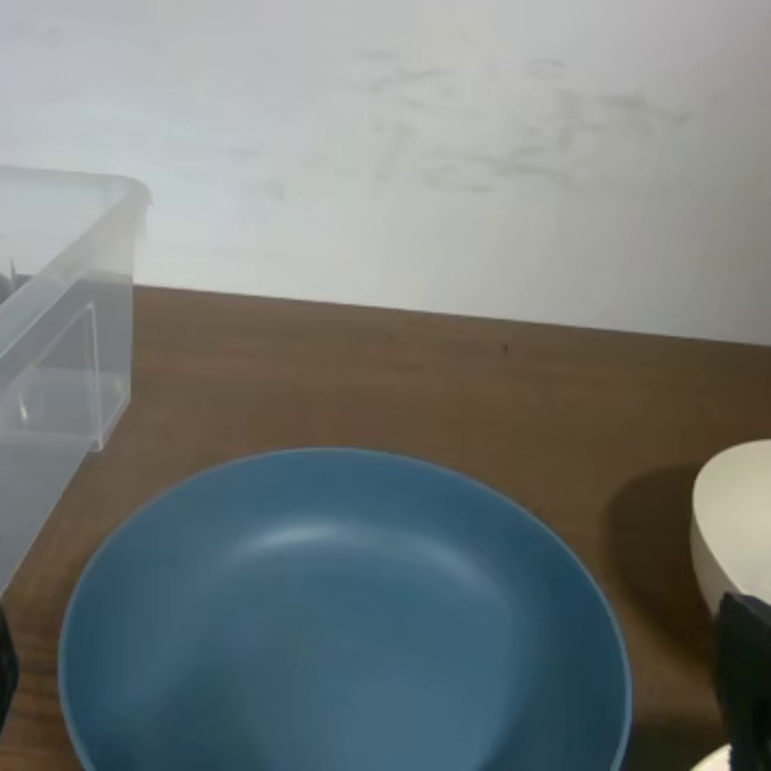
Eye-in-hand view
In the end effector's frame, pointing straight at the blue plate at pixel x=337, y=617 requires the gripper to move down.
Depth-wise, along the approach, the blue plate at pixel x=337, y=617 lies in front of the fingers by 17.1 centimetres.
